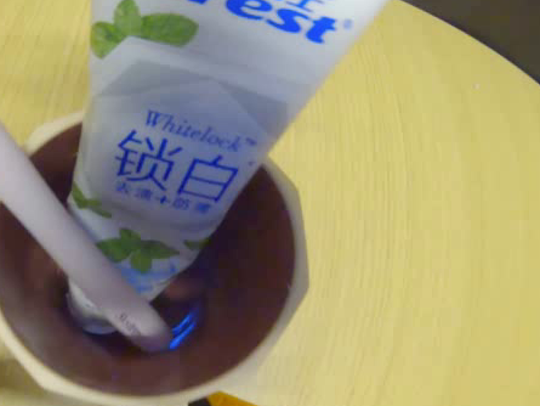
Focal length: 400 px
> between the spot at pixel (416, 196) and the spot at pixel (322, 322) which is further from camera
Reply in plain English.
The spot at pixel (416, 196) is the farther one.
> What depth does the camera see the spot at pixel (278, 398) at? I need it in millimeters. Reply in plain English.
Approximately 239 millimeters.
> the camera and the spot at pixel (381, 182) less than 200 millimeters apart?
no
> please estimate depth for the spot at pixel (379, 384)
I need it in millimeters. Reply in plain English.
It's 278 millimeters away.
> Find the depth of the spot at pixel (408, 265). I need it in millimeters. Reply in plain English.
310 millimeters, roughly.
